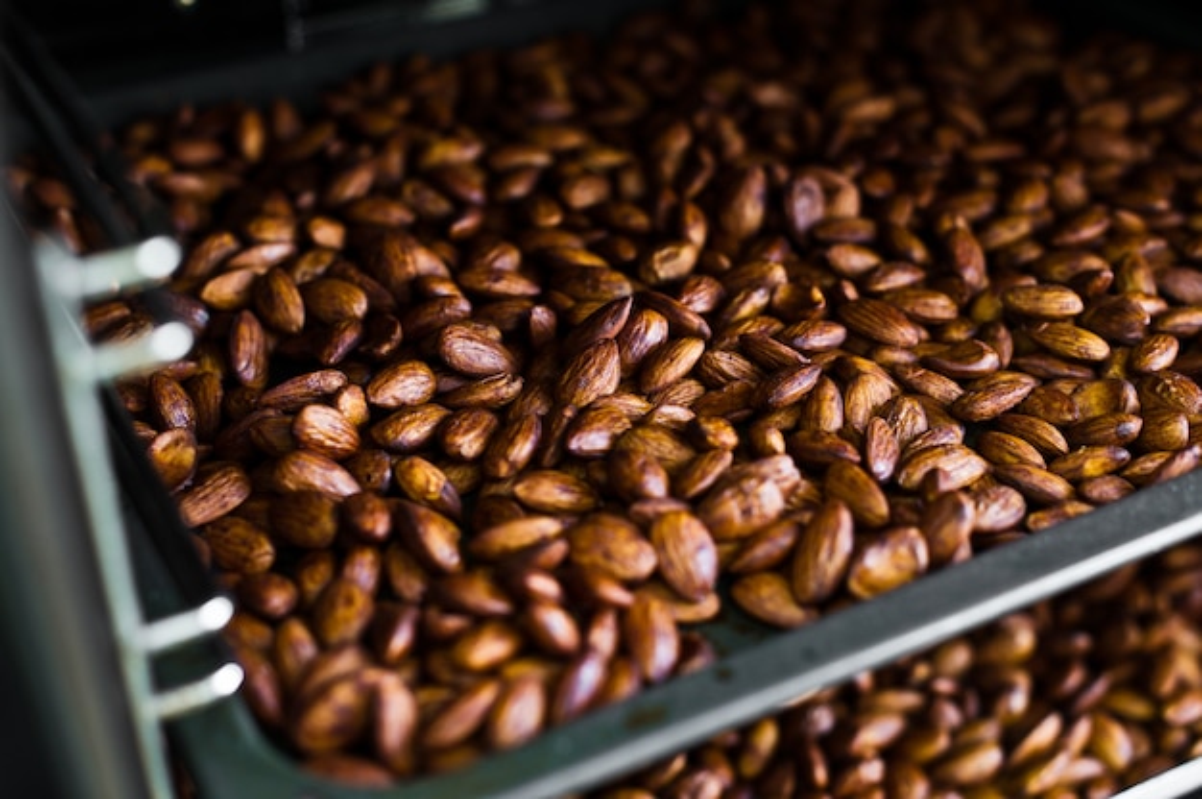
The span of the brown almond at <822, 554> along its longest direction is 2.3 centimetres.
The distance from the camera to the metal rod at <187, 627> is 38.2 centimetres.
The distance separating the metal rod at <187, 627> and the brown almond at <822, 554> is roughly 14.1 centimetres.
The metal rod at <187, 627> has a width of 0.5 centimetres.
